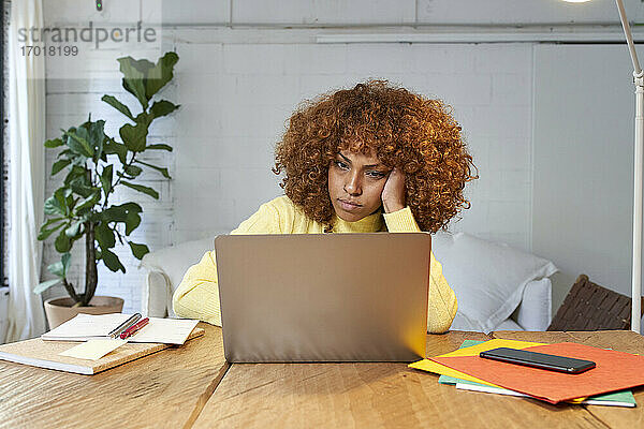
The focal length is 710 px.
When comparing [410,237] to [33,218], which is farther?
[33,218]

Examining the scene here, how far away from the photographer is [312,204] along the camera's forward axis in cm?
205

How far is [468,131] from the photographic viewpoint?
13.3 ft

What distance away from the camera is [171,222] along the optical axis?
4160mm

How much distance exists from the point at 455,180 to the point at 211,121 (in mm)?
2347

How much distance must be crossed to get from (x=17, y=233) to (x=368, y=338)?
319cm

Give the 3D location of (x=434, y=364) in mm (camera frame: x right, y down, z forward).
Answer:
(203, 272, 1293)

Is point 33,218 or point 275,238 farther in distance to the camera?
point 33,218

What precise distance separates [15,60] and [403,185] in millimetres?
2919

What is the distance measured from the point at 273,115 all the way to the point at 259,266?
2.90m

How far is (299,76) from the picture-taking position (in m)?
4.10

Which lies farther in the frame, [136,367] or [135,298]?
[135,298]

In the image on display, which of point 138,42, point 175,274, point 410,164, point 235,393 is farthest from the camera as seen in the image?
point 138,42

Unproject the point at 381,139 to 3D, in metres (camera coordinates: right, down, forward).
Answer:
(0.16, -0.20, 1.90)

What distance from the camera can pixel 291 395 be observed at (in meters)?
1.13

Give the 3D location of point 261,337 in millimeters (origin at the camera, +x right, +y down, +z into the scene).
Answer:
(-113, 230, 1331)

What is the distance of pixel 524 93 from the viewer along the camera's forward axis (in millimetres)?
4059

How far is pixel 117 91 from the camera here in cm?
418

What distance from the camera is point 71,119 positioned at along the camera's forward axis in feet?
13.8

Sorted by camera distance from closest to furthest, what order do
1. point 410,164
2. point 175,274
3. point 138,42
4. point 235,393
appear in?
point 235,393, point 410,164, point 175,274, point 138,42

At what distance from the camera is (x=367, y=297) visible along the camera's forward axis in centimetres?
130

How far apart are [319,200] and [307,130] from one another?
0.20m

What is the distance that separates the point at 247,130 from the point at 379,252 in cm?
294
